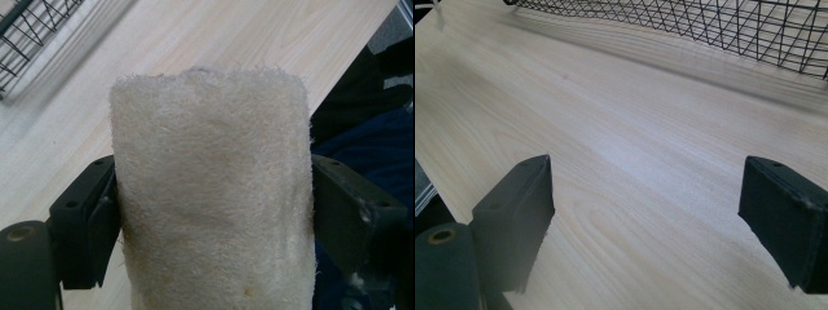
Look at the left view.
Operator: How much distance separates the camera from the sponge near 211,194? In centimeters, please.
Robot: 7.3
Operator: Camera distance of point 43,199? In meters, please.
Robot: 0.199
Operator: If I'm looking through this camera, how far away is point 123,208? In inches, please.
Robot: 3.2
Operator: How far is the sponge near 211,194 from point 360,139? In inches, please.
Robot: 13.7
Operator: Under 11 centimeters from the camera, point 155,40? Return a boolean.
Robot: false
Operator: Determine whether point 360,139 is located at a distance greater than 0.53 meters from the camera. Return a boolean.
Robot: false
